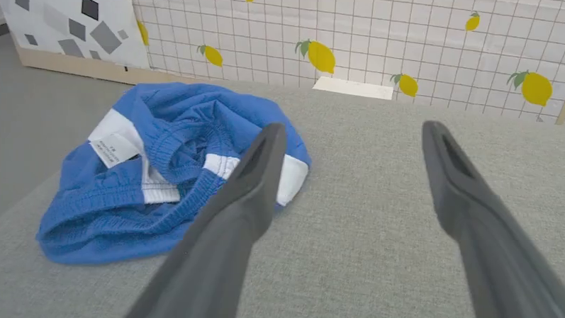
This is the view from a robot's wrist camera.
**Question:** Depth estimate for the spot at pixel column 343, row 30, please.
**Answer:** 0.882 metres, roughly.

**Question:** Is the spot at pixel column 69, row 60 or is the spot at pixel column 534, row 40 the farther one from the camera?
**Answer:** My answer is the spot at pixel column 69, row 60.

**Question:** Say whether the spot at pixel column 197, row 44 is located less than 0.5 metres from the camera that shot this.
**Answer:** no

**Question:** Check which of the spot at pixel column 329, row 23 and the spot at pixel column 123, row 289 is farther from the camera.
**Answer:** The farther one is the spot at pixel column 329, row 23.

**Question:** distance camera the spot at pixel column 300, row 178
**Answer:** 0.289 metres or so.

